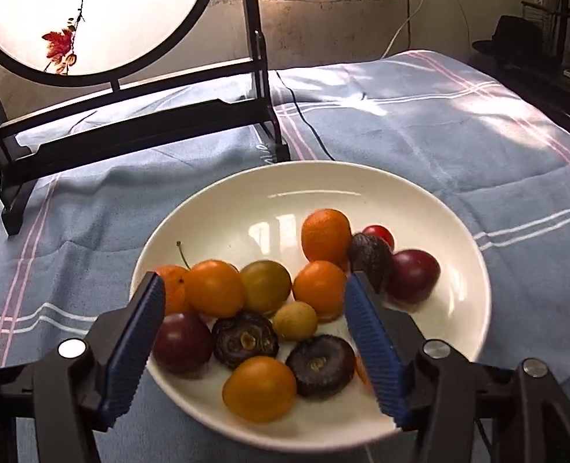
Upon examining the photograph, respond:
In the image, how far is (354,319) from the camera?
112mm

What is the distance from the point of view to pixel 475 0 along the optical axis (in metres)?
0.995

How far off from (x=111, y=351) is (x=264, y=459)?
147 millimetres

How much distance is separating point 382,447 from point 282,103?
474mm

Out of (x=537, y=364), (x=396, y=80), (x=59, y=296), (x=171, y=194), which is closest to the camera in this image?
(x=537, y=364)

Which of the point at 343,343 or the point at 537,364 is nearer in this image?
the point at 537,364

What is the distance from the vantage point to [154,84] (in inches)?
13.96

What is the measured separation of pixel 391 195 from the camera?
1.015ft

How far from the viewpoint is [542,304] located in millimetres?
231

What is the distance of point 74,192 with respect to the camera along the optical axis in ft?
1.204

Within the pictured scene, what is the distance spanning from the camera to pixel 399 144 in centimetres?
41.7

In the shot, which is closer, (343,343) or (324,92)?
(343,343)

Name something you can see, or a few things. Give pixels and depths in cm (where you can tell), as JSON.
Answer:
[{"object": "white bowl", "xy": [451, 227], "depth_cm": 26.6}, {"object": "small red tomato", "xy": [379, 234]}]

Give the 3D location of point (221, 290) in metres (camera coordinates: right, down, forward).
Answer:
(-0.037, 0.036, 0.209)

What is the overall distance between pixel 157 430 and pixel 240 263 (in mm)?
146

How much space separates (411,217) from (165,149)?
12.42 inches

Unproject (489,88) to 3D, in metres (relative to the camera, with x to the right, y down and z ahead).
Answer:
(0.360, -0.233, 0.508)

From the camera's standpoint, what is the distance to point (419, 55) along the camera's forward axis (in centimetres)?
65.5
